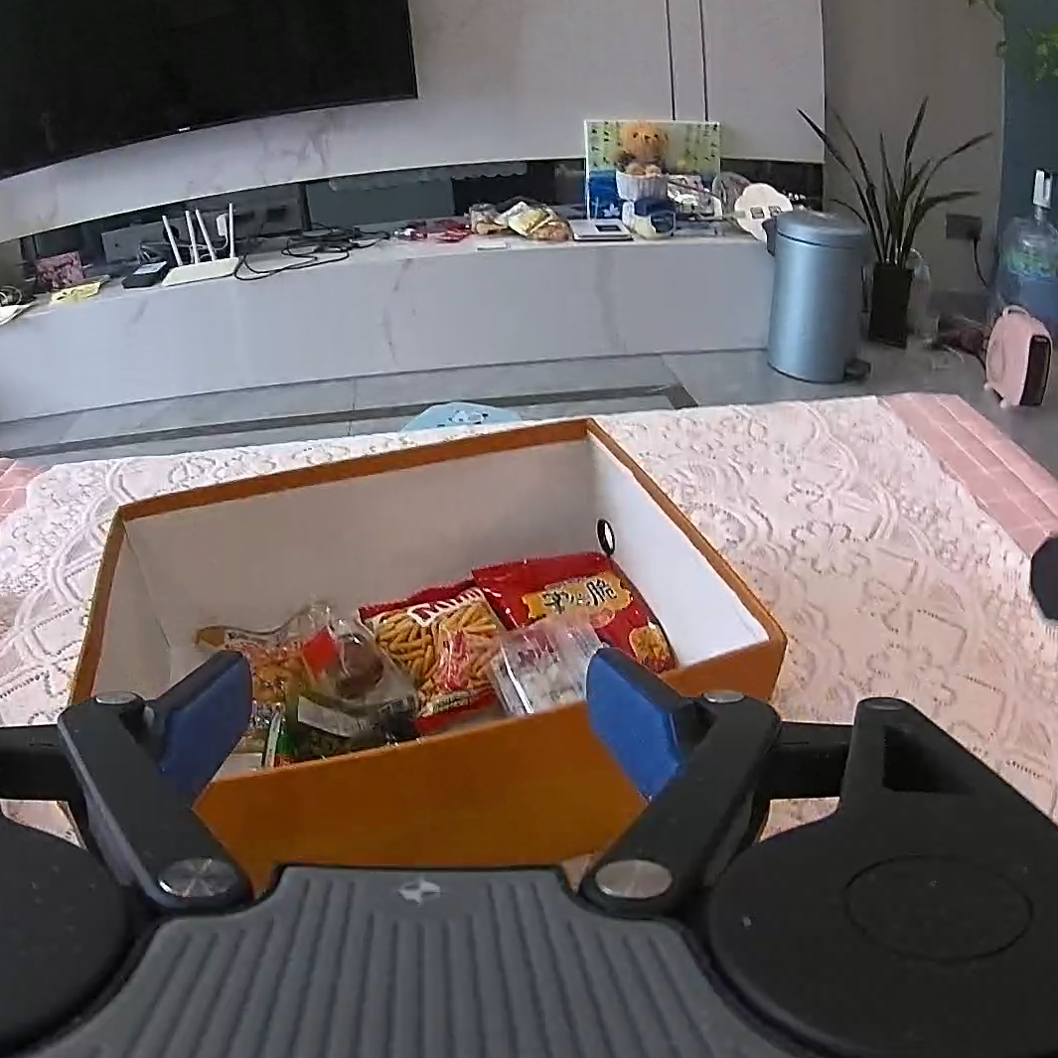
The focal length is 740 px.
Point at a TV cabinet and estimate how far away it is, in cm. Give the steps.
Pixel: (316, 320)
Edge pixels: (335, 262), (346, 378)
Size in the image = sqrt((346 - 335)^2 + (378 - 262)^2) = 117 px
True size: about 30.1 cm
Distance = focal length * true size / size in the image = 740 * 30.1 / 117 = 190.4 cm
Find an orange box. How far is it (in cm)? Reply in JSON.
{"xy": [445, 802], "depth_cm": 27.3}
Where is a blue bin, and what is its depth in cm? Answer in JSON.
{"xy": [813, 290], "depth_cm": 156.5}
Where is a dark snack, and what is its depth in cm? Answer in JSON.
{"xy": [351, 668], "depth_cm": 38.2}
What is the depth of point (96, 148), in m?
1.725
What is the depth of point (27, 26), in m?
1.517
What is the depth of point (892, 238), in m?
1.750
